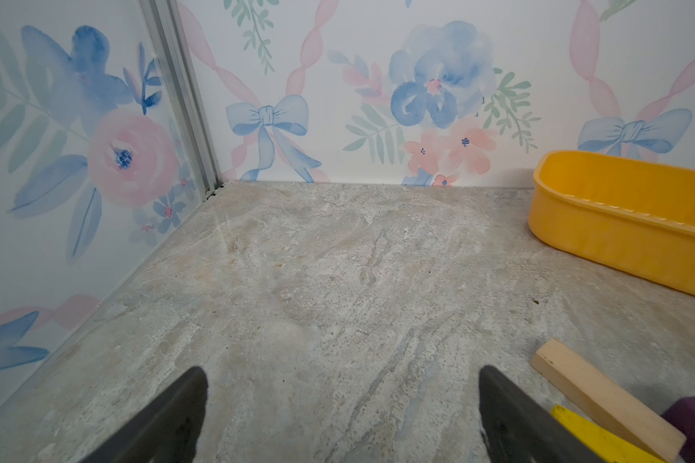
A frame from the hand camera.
What distance along the pointing axis separates the jaws from the yellow storage bin at pixel (676, 236)?
Options: 8.1 cm | 49.5 cm | 14.8 cm | 27.1 cm
14.8 cm
How far sideways must you move the gripper to be aligned with the yellow storage bin at pixel (676, 236)?
Options: right 28.9 cm | left 28.9 cm
right 28.9 cm
